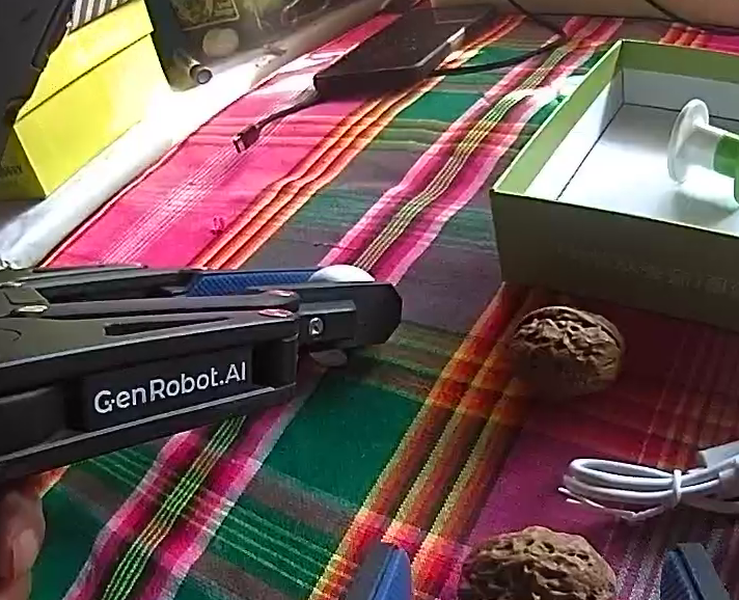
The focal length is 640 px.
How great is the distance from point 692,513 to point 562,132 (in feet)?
0.489

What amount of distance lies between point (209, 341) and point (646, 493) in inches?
3.92

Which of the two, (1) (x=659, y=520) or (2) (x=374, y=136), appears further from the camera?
(2) (x=374, y=136)

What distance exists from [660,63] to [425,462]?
0.709ft

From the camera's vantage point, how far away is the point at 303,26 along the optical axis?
1.848 feet

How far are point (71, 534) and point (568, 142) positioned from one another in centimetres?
22.3

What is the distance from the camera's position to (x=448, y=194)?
0.864ft

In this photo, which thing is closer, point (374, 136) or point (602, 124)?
point (602, 124)

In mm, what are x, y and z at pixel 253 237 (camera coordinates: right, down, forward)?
(-51, -28, 278)

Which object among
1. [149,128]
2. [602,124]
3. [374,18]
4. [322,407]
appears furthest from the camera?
[374,18]

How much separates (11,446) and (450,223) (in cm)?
18.4

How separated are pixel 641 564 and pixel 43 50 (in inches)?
6.29

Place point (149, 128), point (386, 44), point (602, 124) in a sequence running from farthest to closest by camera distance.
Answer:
point (149, 128)
point (386, 44)
point (602, 124)

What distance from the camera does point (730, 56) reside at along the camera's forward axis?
0.782ft

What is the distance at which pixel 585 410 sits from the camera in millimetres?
161

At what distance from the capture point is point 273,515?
0.543 ft

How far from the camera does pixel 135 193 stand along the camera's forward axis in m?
0.361

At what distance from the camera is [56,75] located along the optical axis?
40.4cm

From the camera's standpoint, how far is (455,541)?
0.144 meters

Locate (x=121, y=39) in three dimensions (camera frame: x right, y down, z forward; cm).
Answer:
(-20.0, -20.2, 44.2)

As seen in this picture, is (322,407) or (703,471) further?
(322,407)

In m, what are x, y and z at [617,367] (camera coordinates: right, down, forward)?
(0.062, 0.017, 0.152)

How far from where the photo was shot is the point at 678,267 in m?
0.163
